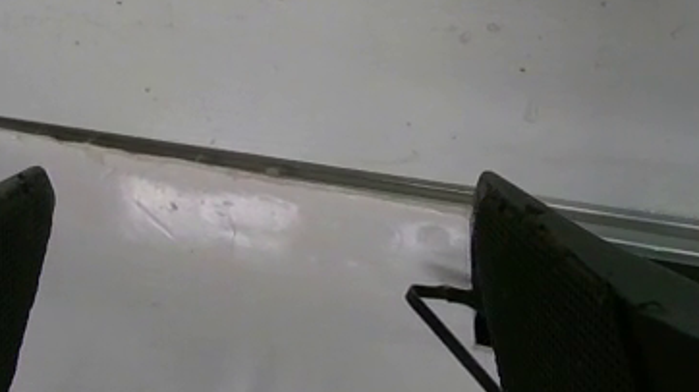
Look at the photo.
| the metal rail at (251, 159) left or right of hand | Left. |
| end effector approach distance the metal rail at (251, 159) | 0.201 m. |
